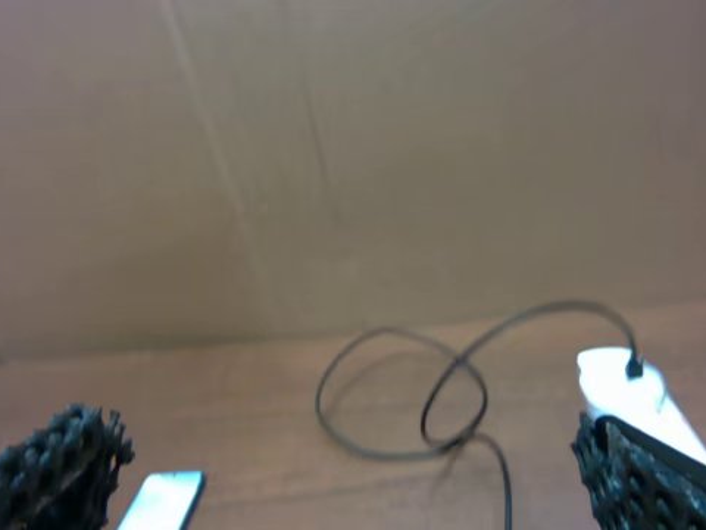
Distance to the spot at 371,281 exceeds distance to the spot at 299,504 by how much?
20.3cm
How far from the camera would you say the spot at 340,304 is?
71.2cm
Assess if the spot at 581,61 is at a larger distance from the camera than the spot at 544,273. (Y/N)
N
